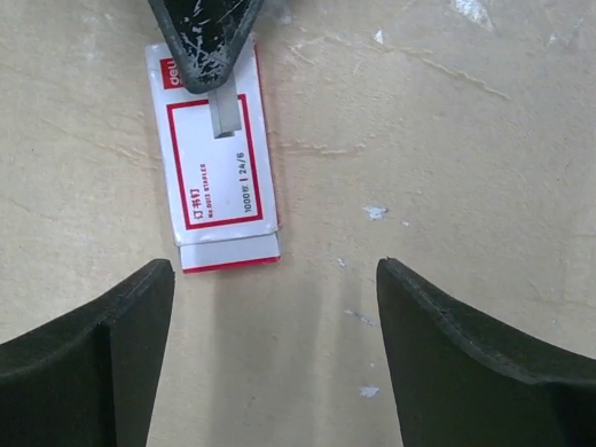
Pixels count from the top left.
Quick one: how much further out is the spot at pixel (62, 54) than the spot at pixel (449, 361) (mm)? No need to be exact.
89
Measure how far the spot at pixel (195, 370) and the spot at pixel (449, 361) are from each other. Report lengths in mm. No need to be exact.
130
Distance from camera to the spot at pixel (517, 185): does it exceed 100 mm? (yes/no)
yes
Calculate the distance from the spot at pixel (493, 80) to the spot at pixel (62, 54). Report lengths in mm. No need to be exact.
158
